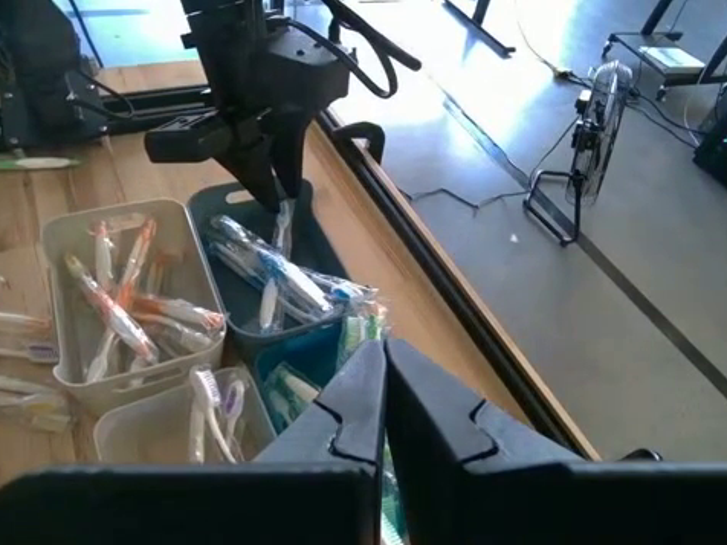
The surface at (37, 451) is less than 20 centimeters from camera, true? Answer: no
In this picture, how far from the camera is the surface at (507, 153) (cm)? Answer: 233.1 centimeters
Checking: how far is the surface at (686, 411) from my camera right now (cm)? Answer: 156.2 centimeters
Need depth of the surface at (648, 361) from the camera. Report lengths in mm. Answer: 1666 millimeters
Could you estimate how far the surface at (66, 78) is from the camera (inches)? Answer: 24.6 inches
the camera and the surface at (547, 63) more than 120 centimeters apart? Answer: yes
